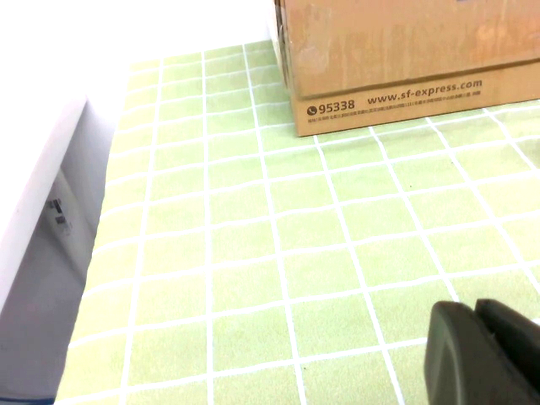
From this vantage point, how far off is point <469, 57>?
That's 406 mm.
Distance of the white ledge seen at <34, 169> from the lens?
479 mm.
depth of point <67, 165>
It's 692 mm away.
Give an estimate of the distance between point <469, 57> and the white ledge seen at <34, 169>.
I'd say 393 mm.
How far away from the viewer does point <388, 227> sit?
I'd say 355 mm.
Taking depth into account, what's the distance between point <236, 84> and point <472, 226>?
Around 299 mm.
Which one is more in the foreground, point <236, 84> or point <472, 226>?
Point <472, 226> is nearer the lens.
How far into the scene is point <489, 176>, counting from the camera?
It's roughly 381 mm from the lens.
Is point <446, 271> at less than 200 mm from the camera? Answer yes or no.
no
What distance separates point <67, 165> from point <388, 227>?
That's roughly 494 mm.
